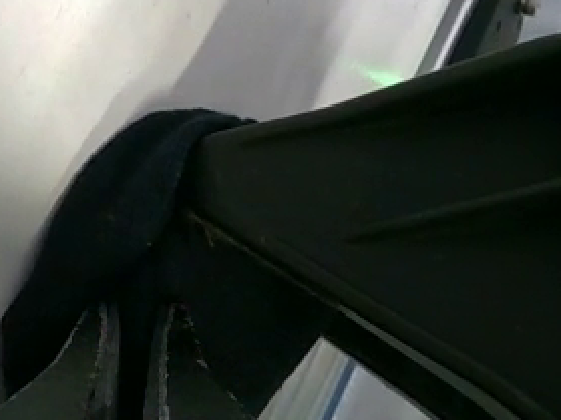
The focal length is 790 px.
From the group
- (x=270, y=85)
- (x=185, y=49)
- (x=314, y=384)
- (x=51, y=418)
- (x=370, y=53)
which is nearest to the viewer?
(x=51, y=418)

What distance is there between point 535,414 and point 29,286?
0.08 meters

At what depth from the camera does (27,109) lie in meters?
0.12

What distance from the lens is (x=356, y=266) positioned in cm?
13.6

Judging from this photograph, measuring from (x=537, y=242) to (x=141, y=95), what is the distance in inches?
2.97

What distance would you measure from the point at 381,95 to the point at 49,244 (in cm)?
6.4

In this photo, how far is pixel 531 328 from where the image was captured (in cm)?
12.9

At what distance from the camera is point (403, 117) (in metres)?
0.14

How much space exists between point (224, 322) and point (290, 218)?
28mm

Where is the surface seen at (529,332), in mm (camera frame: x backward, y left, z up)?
(-129, -39, -19)

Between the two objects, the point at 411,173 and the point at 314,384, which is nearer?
the point at 411,173

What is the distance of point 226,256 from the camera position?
154 mm

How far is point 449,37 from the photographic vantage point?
0.36 m

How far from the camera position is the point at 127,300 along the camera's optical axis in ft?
0.46

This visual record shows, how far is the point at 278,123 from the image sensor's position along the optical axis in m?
0.15

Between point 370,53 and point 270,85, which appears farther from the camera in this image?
point 370,53

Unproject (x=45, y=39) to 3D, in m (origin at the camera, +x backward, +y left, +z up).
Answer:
(-0.121, 0.037, 0.027)

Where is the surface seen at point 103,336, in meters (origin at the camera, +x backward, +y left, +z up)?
(-0.118, 0.027, -0.019)

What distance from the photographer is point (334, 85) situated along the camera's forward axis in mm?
247

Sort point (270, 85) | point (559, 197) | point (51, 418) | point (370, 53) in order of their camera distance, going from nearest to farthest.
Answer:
point (51, 418)
point (559, 197)
point (270, 85)
point (370, 53)

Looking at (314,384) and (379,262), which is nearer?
(379,262)

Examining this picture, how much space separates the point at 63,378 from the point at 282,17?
0.408 feet

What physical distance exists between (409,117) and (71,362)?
0.07m
